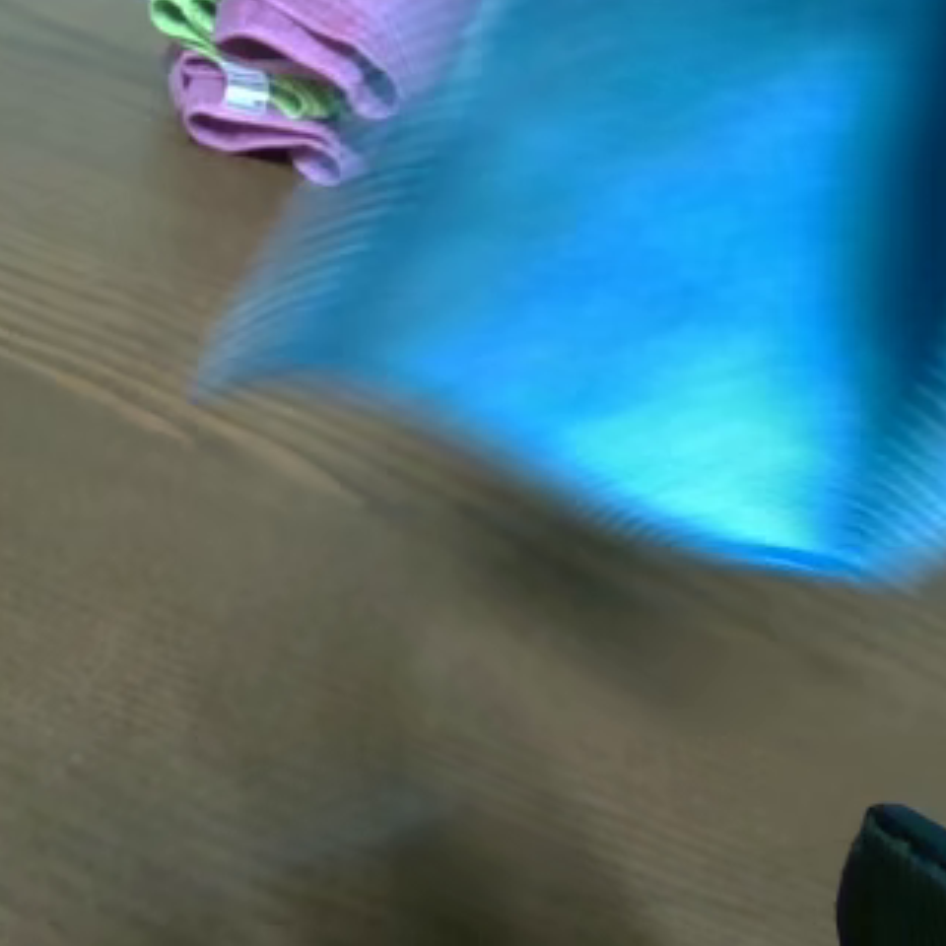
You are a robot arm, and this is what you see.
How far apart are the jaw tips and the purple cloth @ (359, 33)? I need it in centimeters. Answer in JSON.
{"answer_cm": 39.6}
